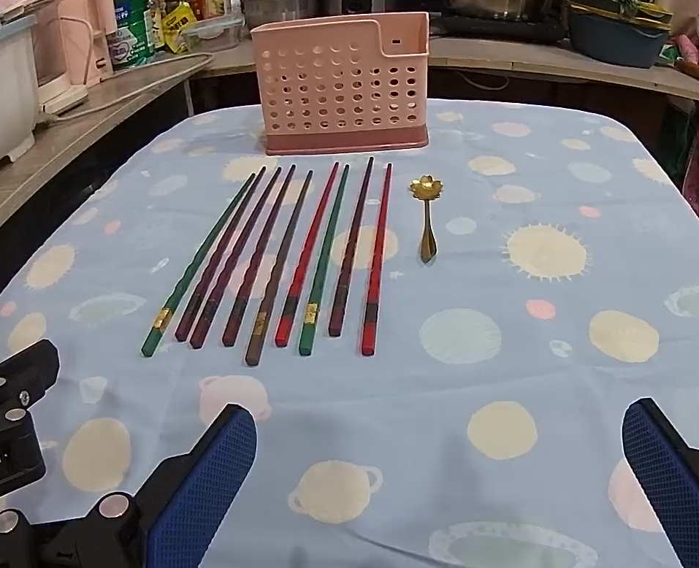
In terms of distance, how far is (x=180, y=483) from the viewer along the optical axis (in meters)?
0.08

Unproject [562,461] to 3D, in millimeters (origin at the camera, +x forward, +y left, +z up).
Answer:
(191, -100, -88)

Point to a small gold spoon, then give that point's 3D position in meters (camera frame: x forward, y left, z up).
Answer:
(427,215), at (0.365, -0.063, 0.056)

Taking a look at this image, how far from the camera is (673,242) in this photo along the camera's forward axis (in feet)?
1.01

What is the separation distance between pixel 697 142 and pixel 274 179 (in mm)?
912

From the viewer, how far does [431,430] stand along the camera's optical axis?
0.22m

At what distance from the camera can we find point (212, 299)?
312mm

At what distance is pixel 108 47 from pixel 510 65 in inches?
34.05

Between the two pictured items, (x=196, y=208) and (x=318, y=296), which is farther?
(x=196, y=208)

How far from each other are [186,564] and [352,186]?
37.6 centimetres

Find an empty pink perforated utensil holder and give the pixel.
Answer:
(340,87)

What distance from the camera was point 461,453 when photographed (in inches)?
8.11

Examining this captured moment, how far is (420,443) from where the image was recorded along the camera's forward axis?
0.703 ft

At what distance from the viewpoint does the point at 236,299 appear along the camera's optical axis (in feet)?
1.03

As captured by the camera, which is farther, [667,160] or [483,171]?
[667,160]

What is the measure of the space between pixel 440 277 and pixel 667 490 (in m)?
0.24

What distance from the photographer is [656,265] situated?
288 mm

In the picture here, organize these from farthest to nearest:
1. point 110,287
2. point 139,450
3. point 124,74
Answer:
point 124,74 > point 110,287 > point 139,450

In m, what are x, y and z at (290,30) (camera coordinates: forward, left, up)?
(0.405, 0.071, 0.253)
